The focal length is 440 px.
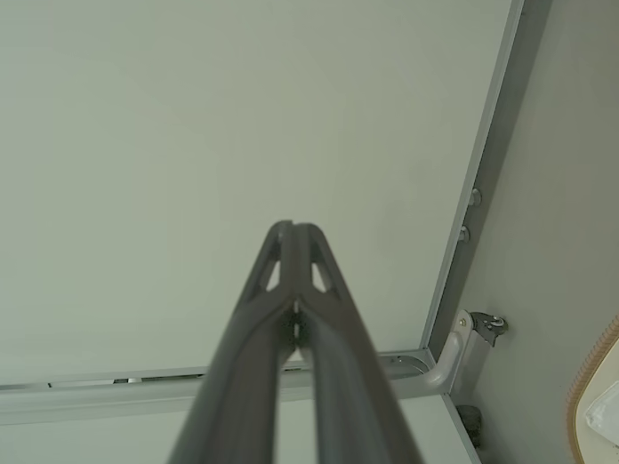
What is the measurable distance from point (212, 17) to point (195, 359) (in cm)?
70.0

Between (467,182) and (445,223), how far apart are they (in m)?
0.091

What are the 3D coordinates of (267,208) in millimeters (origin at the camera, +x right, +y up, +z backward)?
(-76, 42, -777)

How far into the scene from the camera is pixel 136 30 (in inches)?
22.73

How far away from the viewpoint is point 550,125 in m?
0.694

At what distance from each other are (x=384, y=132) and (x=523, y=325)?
41.4 centimetres

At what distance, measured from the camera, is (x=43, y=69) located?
1.912 ft

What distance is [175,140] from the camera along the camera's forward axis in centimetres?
67.8

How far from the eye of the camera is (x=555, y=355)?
72.1 cm

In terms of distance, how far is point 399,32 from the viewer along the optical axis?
636mm

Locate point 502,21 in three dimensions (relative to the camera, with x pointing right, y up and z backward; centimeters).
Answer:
(29.1, 31.6, -64.9)

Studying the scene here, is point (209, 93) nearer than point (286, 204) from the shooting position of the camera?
Yes

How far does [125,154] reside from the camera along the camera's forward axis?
675 millimetres

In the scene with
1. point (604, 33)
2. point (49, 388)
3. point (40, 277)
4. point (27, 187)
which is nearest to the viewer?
point (604, 33)

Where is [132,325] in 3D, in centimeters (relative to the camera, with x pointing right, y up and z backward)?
(-35.9, -19.1, -88.1)

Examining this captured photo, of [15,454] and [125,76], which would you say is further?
[15,454]

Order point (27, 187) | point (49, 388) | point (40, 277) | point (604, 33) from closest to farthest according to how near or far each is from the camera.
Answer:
1. point (604, 33)
2. point (27, 187)
3. point (40, 277)
4. point (49, 388)

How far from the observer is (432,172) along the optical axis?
30.89 inches

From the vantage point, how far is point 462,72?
2.251 feet

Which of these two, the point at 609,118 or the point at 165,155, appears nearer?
the point at 609,118

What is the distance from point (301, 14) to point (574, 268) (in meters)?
0.542

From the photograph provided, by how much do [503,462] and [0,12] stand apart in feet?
3.712

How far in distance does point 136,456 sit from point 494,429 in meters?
0.690
